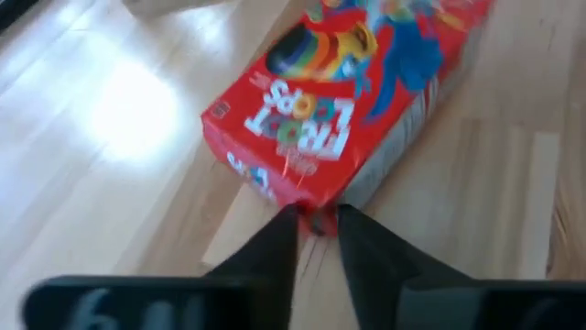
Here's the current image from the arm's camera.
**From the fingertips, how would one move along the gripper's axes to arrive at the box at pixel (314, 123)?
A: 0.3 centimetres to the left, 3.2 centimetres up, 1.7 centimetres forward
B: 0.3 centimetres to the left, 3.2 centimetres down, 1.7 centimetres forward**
A

